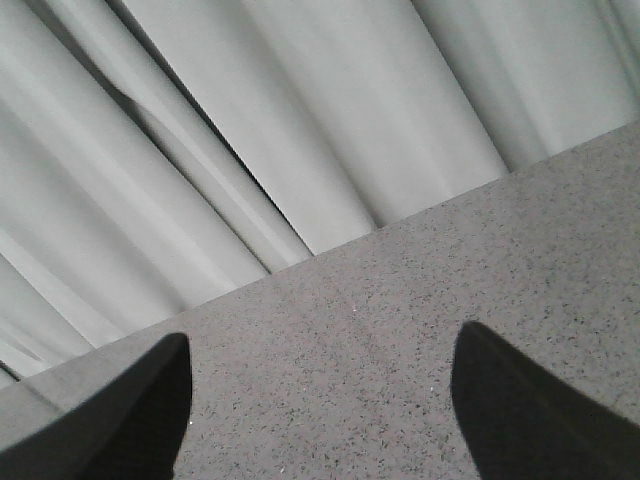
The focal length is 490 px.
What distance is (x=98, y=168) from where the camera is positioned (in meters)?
0.66

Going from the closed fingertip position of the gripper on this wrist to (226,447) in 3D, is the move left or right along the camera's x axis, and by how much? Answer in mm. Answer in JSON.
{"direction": "left", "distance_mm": 89}

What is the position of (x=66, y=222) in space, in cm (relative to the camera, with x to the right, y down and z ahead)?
(-36.1, -1.0, 69.3)

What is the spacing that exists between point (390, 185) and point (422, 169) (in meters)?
0.05

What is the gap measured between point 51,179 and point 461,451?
620 millimetres

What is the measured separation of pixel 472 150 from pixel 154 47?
0.37 meters

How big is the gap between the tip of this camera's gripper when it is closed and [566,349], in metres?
0.27

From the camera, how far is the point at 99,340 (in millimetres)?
818

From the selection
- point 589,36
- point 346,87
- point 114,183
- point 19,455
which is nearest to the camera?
point 19,455

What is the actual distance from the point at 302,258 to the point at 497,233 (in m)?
0.27

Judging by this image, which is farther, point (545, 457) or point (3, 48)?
point (3, 48)

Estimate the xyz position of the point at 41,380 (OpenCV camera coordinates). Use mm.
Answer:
(-492, 263, 862)

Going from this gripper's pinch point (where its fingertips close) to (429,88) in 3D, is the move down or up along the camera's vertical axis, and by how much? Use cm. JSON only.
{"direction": "up", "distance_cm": 17.7}

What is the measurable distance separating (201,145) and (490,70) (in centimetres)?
33.2

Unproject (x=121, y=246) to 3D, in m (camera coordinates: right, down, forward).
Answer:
(-0.298, 0.025, 0.726)

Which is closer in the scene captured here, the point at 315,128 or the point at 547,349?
the point at 547,349

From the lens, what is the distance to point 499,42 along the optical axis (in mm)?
482

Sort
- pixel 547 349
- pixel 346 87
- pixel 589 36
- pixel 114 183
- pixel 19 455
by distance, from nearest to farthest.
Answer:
1. pixel 19 455
2. pixel 547 349
3. pixel 589 36
4. pixel 346 87
5. pixel 114 183

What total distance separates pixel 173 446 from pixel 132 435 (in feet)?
0.07

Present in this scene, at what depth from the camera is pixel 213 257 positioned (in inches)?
26.94

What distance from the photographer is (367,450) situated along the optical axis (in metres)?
0.36

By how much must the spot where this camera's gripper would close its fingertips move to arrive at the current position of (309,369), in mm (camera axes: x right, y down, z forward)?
(-14, 102, 351)

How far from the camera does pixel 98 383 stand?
0.71 meters

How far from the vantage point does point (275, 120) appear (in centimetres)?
55.5

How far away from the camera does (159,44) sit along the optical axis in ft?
1.73

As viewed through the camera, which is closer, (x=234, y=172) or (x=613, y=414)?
(x=613, y=414)

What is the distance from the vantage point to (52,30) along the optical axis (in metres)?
0.57
